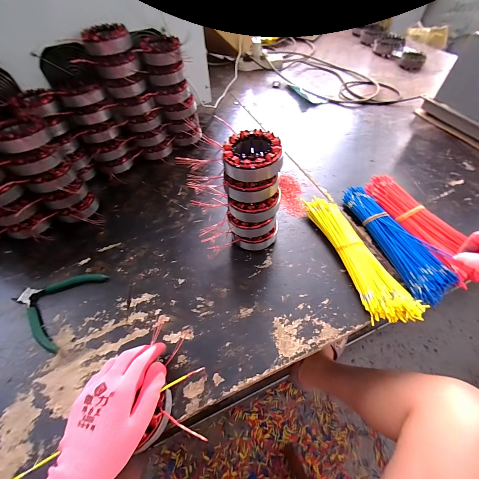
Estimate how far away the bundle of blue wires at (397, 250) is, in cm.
45.9
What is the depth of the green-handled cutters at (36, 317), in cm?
41.9
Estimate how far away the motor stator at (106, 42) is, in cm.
48.8
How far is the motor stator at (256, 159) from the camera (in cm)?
35.8
